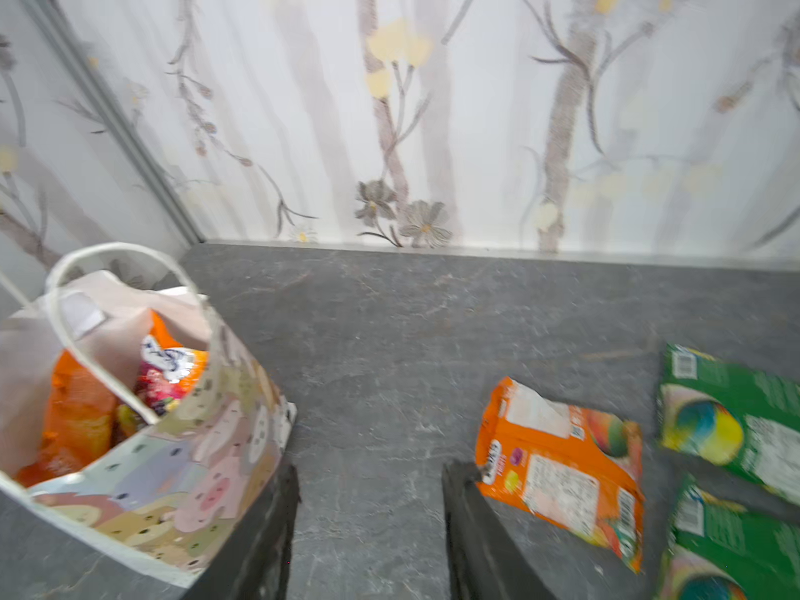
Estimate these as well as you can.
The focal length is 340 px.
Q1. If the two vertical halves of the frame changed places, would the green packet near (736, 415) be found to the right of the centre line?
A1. no

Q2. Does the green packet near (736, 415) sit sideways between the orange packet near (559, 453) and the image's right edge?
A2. yes

